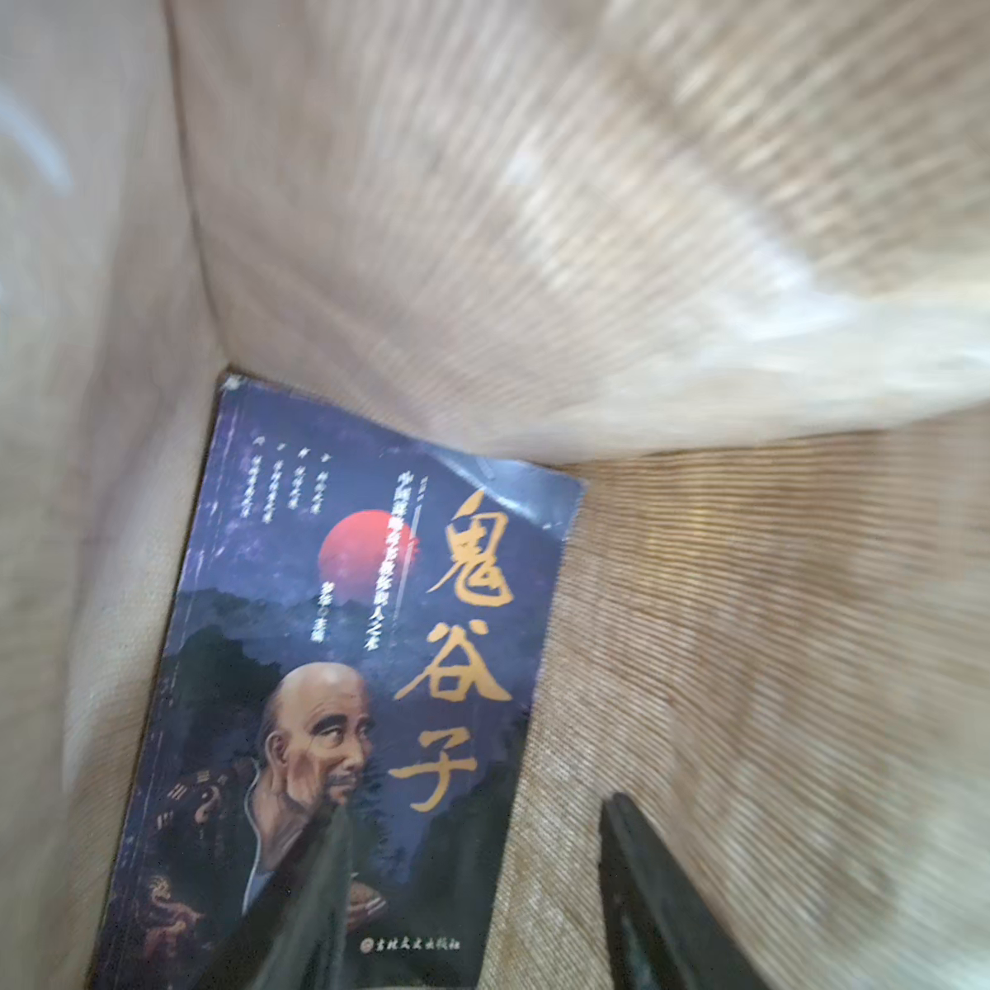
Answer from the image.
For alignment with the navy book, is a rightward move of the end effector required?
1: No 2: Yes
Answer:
1
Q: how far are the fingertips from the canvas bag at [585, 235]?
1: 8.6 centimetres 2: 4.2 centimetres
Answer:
1
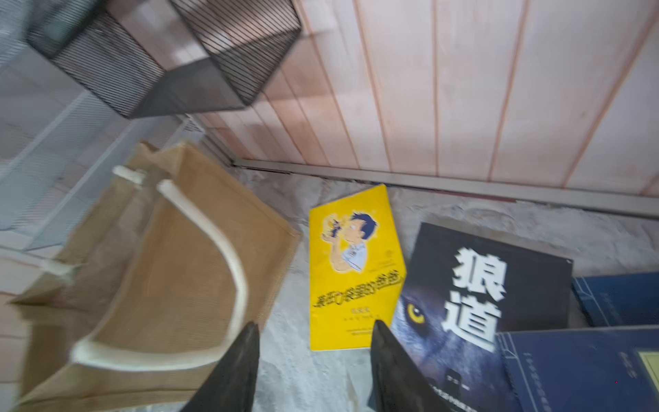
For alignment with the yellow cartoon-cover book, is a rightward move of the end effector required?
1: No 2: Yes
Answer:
2
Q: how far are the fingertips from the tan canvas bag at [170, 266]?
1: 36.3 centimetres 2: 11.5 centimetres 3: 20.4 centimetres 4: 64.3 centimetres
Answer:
3
